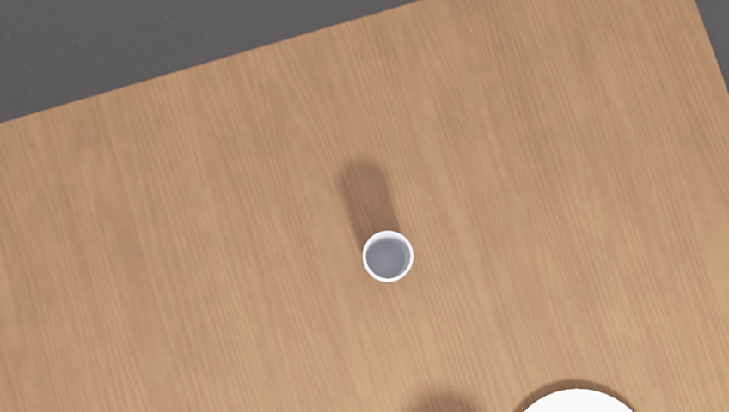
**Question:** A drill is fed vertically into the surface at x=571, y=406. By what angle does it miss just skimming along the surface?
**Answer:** 76 deg

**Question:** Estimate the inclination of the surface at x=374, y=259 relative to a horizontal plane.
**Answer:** 0 deg

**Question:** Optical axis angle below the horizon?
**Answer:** 83 deg

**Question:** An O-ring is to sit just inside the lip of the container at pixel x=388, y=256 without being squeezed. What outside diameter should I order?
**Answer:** 4.3 centimetres

